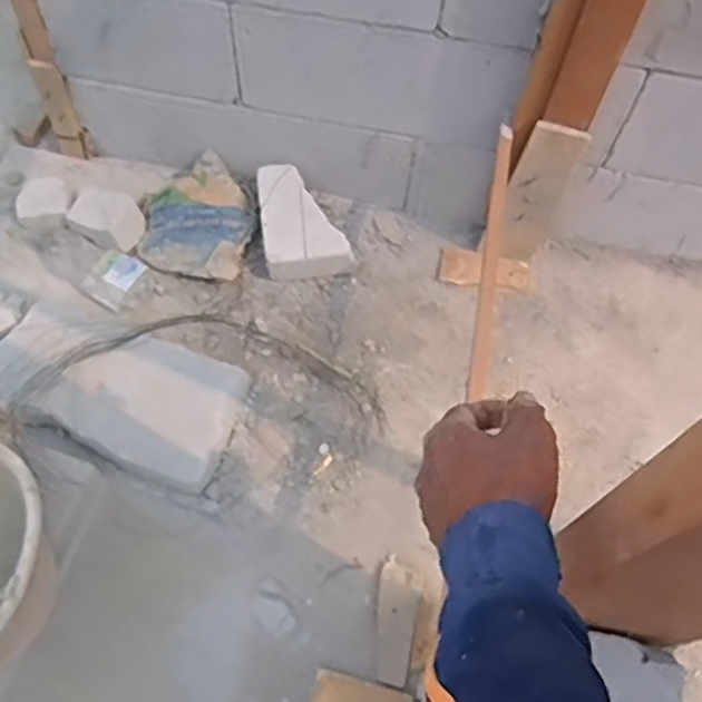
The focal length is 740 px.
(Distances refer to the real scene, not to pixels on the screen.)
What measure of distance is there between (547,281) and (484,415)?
98.6cm

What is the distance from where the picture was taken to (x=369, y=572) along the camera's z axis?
1122 mm

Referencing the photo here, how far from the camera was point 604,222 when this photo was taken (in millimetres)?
1359

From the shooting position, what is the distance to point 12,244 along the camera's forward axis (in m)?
1.37

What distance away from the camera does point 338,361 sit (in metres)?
1.27

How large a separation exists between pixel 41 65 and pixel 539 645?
4.240ft

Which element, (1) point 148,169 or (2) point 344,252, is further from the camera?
(1) point 148,169

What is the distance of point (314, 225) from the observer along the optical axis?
1307mm

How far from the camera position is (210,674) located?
102.9 cm

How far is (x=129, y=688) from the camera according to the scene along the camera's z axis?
101.2 cm

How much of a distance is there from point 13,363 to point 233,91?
0.57m

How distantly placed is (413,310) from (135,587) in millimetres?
659

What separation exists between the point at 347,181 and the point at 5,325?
0.65 m

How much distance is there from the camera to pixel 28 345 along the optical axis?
1.16 m

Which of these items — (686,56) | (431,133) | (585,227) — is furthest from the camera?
(585,227)

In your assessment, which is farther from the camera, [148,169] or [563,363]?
[148,169]

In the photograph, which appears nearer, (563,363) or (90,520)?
(90,520)

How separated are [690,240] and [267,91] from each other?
82.1 centimetres

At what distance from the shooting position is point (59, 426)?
1165mm

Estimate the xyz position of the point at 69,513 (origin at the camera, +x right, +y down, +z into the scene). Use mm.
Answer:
(-408, 235, 1069)

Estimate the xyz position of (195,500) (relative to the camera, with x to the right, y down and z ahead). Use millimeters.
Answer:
(-241, 233, 1144)

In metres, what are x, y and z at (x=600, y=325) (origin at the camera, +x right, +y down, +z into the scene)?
(0.462, -0.047, 1.368)

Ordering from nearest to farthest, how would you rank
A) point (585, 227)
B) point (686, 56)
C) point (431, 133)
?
point (686, 56) < point (431, 133) < point (585, 227)
